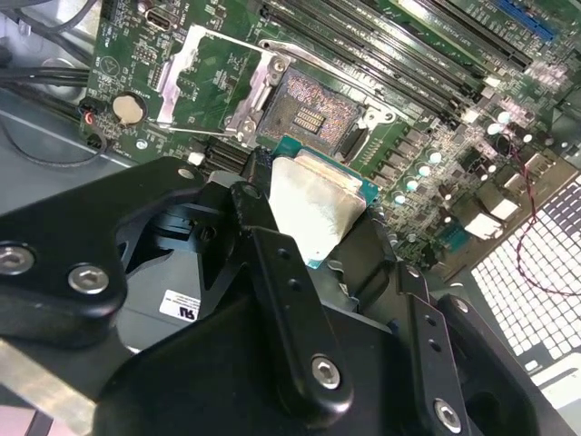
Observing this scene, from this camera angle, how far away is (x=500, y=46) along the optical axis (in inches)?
8.44

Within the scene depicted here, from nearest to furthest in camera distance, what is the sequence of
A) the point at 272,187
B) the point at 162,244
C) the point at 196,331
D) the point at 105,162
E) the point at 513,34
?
1. the point at 196,331
2. the point at 162,244
3. the point at 272,187
4. the point at 513,34
5. the point at 105,162

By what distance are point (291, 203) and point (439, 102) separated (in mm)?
155

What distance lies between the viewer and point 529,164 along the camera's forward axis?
24.9 cm

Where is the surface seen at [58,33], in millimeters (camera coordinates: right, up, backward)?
(-153, 122, -236)

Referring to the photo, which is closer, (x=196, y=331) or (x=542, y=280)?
(x=196, y=331)

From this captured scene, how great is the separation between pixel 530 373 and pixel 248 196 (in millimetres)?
197

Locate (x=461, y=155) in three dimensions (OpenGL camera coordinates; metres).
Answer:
(0.127, 0.044, -0.263)

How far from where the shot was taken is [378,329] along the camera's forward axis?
9.1cm

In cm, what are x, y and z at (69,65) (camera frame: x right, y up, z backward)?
(-15.3, 10.5, -24.8)

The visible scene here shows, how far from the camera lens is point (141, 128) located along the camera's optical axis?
0.257 metres

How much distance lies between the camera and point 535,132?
9.84 inches

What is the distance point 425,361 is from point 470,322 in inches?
1.41

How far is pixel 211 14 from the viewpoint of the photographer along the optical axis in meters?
0.214

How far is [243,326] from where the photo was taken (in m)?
0.072

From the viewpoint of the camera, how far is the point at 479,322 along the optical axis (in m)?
0.108

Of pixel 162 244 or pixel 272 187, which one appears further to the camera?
pixel 272 187

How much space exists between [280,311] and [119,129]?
23.8 cm

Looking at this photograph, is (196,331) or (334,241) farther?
(334,241)

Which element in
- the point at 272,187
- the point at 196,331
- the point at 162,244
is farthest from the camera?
the point at 272,187

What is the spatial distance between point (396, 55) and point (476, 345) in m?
0.184

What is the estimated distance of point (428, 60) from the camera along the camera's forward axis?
224 millimetres

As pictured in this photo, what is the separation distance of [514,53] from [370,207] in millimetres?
153
